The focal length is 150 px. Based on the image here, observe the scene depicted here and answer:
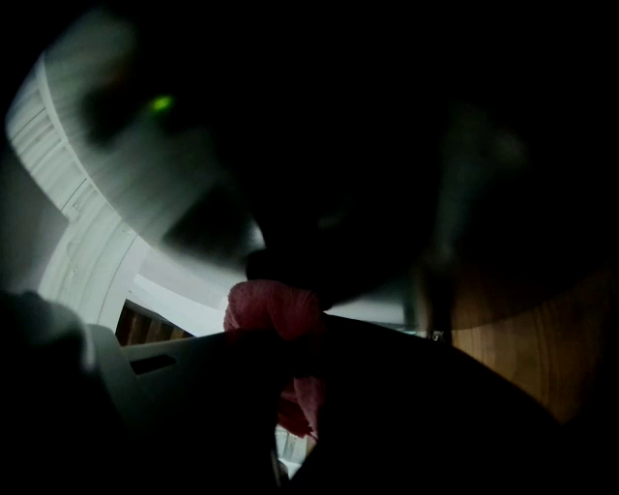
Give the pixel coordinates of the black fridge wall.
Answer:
(368, 145)

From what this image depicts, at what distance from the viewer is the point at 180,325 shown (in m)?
0.746

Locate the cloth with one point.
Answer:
[273, 307]
